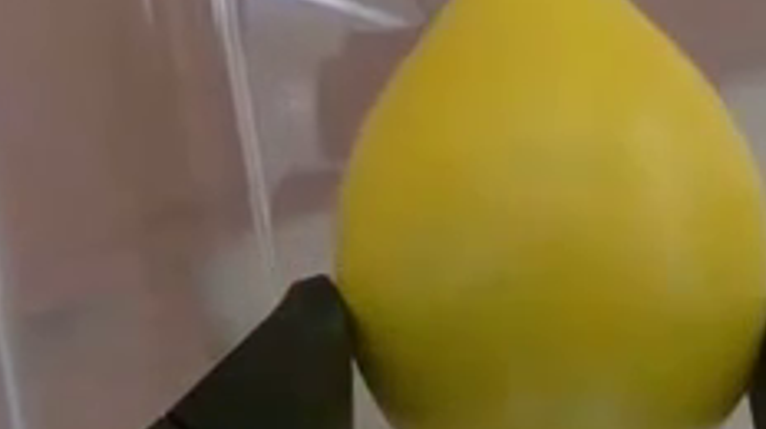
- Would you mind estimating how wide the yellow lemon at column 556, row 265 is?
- 4.4 centimeters
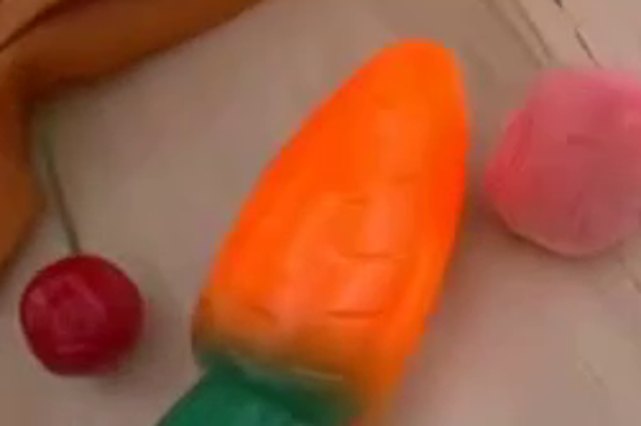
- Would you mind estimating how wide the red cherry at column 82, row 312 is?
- 2.4 centimeters
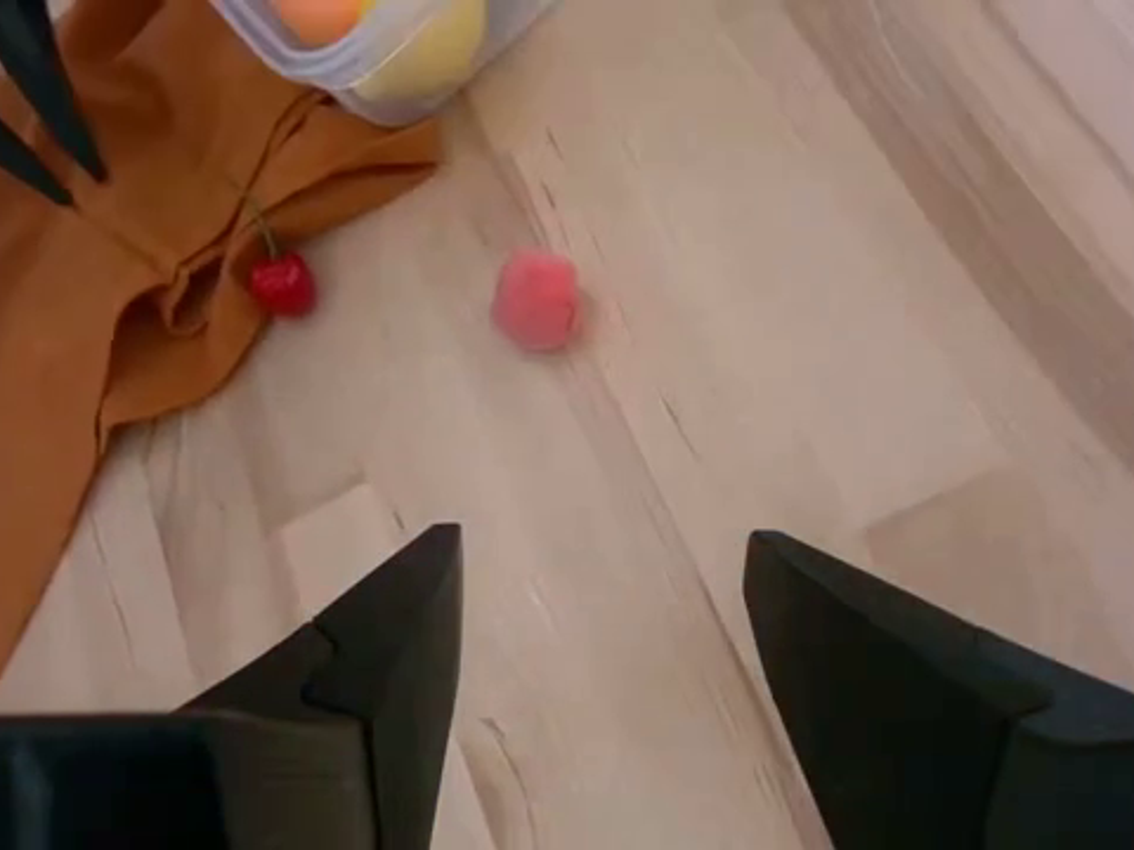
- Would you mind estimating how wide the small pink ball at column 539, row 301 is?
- 3.0 centimeters
